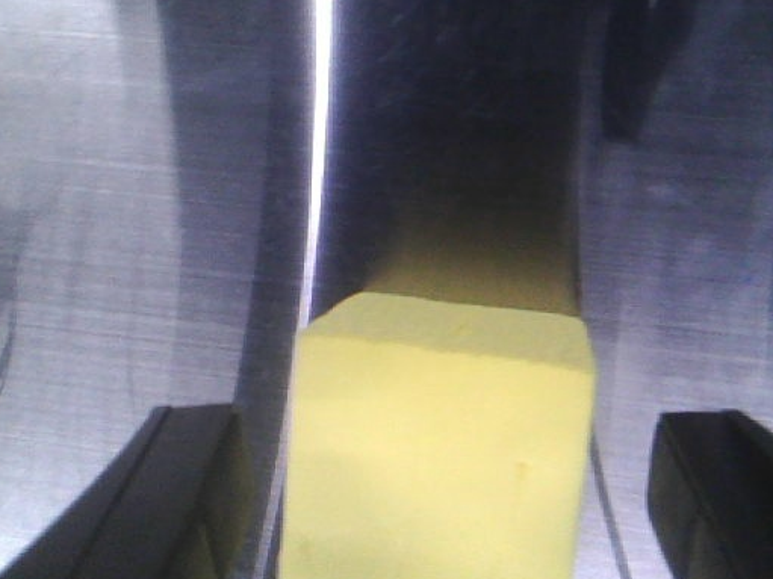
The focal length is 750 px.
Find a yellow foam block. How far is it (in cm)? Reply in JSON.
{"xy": [440, 431], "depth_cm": 14.0}
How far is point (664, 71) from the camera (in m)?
0.181
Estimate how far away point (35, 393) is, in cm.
21.4
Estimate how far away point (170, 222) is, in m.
0.202
